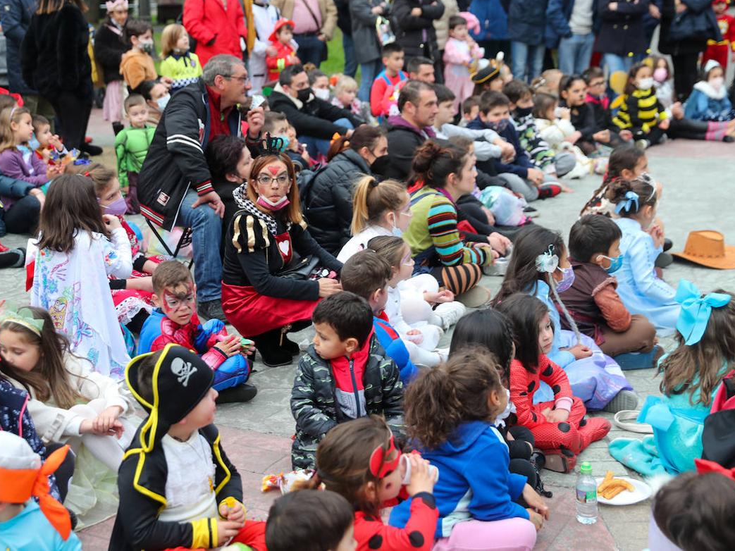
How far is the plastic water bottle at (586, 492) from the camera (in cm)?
410.2
